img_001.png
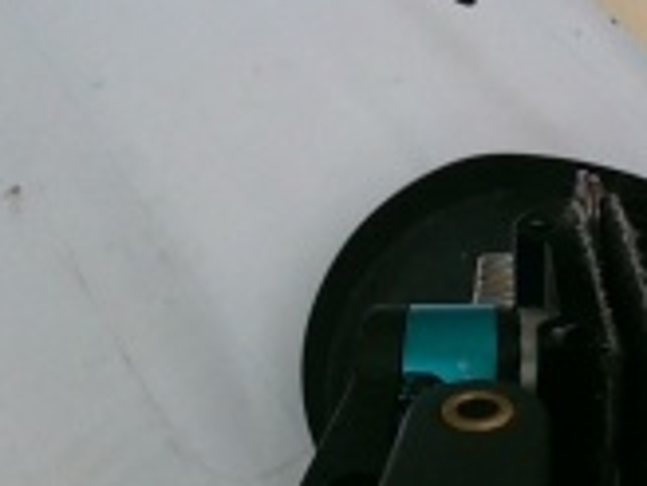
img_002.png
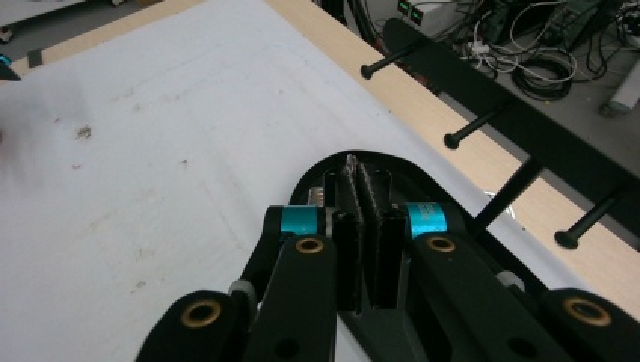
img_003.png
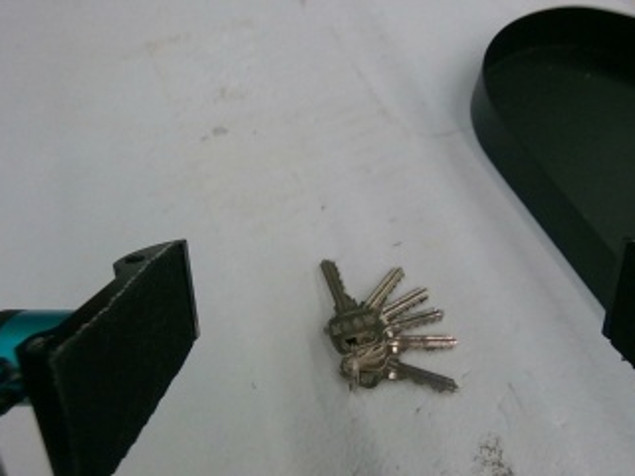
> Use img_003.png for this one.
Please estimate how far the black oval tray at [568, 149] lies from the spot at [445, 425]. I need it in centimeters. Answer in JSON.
{"answer_cm": 17.9}
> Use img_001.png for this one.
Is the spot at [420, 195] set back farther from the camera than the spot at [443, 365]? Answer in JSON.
{"answer": true}
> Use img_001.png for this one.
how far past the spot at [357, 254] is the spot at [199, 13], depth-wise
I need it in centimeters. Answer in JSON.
{"answer_cm": 8.6}
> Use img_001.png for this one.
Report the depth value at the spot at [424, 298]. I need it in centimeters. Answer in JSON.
{"answer_cm": 32.2}
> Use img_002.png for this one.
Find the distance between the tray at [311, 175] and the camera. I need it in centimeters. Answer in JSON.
{"answer_cm": 35.2}
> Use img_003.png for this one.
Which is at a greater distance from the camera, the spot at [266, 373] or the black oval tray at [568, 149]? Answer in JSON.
{"answer": "black oval tray at [568, 149]"}
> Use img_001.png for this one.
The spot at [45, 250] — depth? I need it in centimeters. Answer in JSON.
{"answer_cm": 36.8}
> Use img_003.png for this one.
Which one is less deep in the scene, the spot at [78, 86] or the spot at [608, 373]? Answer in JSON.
{"answer": "spot at [608, 373]"}
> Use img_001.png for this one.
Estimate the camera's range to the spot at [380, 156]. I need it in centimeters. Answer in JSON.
{"answer_cm": 35.0}
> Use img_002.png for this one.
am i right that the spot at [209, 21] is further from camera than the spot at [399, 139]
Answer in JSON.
{"answer": true}
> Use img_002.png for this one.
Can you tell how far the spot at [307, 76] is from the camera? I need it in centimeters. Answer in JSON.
{"answer_cm": 45.5}
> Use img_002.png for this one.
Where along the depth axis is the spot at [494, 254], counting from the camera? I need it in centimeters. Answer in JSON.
{"answer_cm": 30.0}
